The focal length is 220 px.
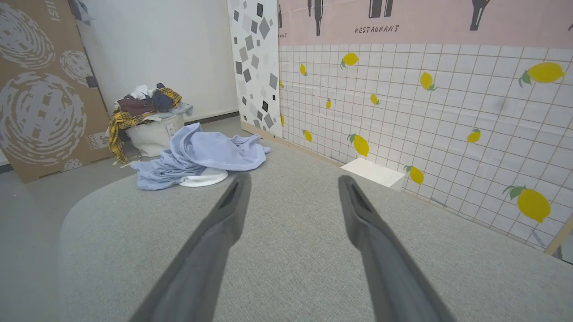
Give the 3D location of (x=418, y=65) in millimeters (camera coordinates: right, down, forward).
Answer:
(420, -300, 687)

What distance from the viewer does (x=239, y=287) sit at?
9.49 inches

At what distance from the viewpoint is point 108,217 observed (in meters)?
0.372

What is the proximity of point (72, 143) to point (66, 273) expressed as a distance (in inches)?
54.21

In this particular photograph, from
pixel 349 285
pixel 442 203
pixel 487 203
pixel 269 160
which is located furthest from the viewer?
pixel 442 203

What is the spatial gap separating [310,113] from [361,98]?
299 millimetres

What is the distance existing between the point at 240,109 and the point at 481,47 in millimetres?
1384

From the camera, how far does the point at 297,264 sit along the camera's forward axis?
0.263m

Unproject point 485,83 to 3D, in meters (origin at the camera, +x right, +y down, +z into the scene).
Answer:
(0.538, -0.206, 0.575)

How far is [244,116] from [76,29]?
1022mm

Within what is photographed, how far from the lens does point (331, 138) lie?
106.4cm

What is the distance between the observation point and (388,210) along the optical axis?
1.134ft

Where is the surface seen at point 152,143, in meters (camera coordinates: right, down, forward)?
(-0.820, -0.098, 1.350)

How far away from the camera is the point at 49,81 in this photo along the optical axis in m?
1.089

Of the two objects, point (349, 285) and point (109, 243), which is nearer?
point (349, 285)

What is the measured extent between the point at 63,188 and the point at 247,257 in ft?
4.587

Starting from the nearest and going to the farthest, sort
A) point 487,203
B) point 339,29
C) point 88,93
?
point 487,203, point 339,29, point 88,93

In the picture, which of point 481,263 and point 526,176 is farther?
point 526,176

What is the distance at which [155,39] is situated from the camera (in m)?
1.496

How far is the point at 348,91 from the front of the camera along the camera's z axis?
35.90 inches

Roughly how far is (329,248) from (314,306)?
7.5cm

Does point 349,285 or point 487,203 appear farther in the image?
point 487,203

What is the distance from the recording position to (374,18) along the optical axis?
0.742 meters
